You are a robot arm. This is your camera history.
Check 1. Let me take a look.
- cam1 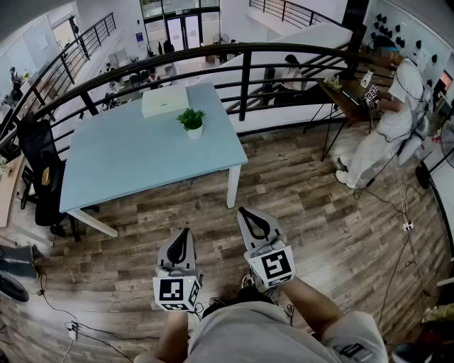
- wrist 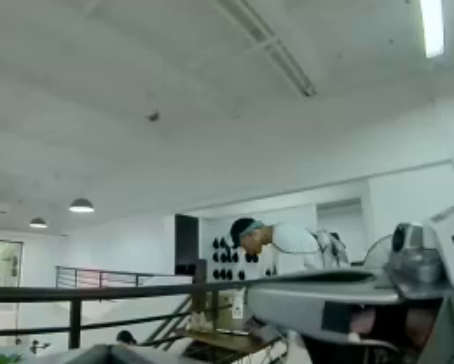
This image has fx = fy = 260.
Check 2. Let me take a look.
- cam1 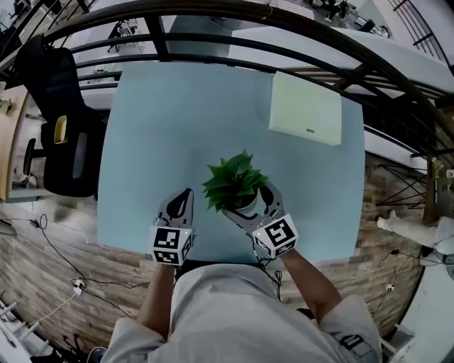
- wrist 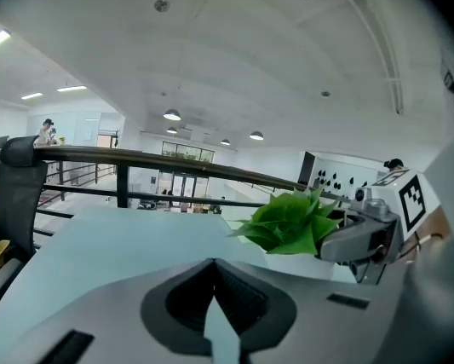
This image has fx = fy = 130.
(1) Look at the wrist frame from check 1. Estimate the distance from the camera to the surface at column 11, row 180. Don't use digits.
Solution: Five hundred thirteen centimetres
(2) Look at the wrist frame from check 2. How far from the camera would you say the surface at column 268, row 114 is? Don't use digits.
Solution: Four hundred eighty-eight centimetres
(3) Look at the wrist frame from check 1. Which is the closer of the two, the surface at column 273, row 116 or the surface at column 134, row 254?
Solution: The surface at column 273, row 116
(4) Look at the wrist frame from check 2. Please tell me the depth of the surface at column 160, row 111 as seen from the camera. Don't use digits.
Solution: Five hundred thirty-eight centimetres
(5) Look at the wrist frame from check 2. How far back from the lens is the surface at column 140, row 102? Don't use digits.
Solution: Four hundred one centimetres
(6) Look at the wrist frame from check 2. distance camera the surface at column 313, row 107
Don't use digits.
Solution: Three hundred sixty-four centimetres
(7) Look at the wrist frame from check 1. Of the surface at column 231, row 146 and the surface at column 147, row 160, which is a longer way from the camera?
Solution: The surface at column 147, row 160
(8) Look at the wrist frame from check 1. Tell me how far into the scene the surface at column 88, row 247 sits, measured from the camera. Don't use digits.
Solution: Six hundred thirty-three centimetres
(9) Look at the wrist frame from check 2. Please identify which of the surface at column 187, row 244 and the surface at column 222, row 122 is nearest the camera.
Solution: The surface at column 187, row 244
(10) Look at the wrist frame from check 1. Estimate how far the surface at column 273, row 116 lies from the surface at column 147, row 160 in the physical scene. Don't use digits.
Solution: Two hundred sixty-four centimetres
